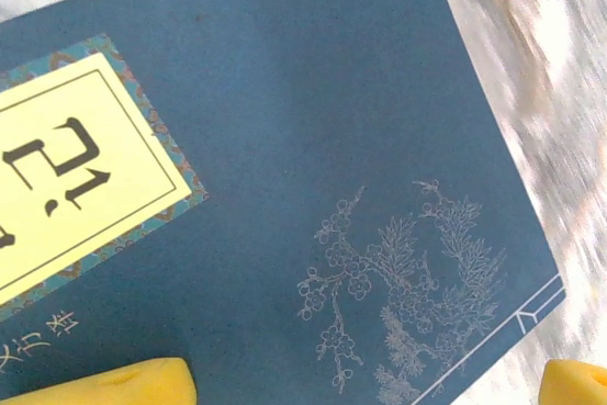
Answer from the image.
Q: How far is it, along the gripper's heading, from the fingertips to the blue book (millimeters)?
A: 21 mm
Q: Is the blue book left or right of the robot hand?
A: Left
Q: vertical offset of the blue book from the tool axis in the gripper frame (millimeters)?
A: Up: 37 mm
